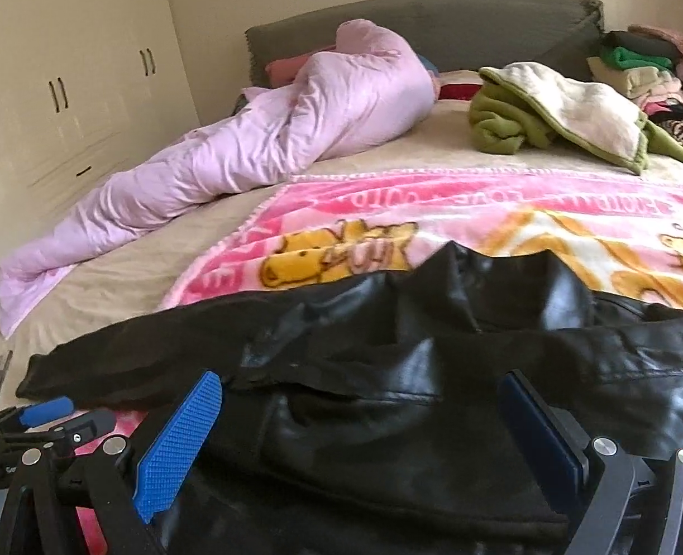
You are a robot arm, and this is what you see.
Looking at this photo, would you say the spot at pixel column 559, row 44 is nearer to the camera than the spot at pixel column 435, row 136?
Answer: No
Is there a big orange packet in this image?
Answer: No
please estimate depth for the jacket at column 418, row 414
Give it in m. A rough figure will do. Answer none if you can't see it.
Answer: 0.24
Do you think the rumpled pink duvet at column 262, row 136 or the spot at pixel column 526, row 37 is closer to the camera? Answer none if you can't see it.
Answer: rumpled pink duvet at column 262, row 136
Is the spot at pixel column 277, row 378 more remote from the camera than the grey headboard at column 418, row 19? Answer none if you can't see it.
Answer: No
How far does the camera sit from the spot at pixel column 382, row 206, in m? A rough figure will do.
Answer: 0.55
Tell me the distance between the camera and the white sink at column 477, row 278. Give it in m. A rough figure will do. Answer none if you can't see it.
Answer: none
